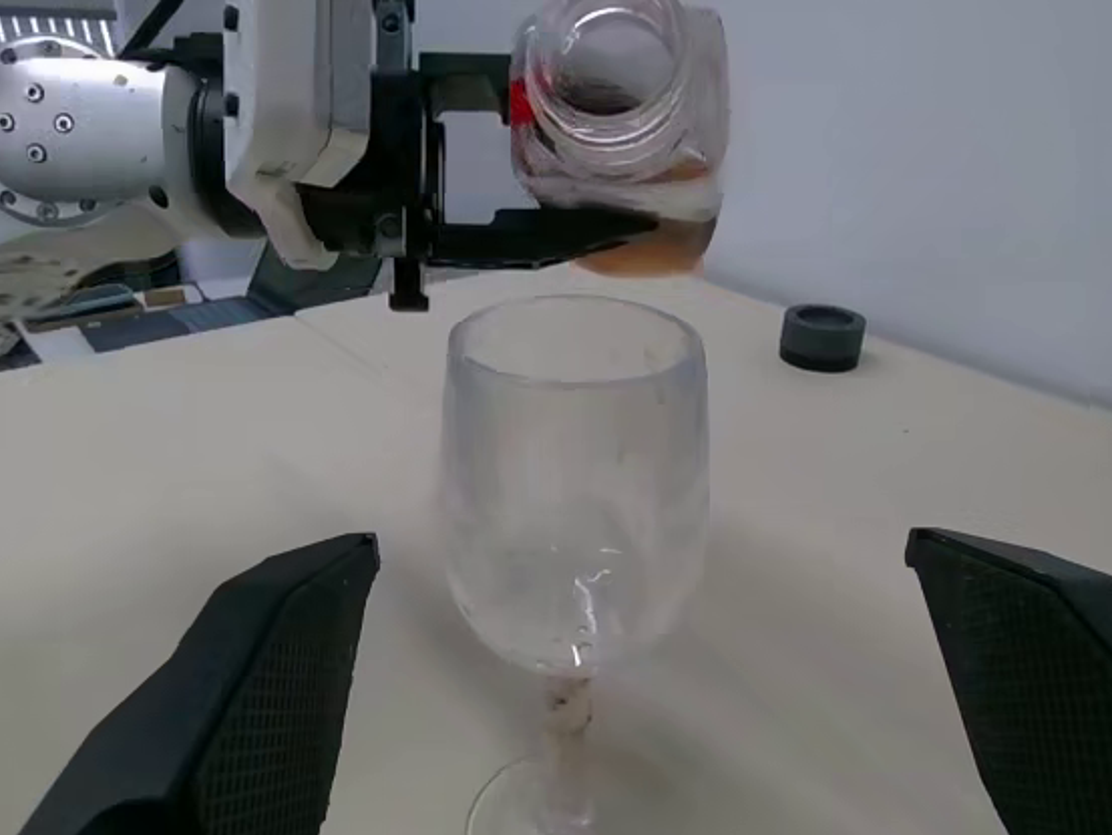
I'm curious how wide the cap seen at [823, 337] is. Tell me briefly.

About 5.7 centimetres.

From the camera, how far is the cap seen at [823, 337]? Tell me briefly.

The cap seen at [823, 337] sits about 56.4 centimetres away.

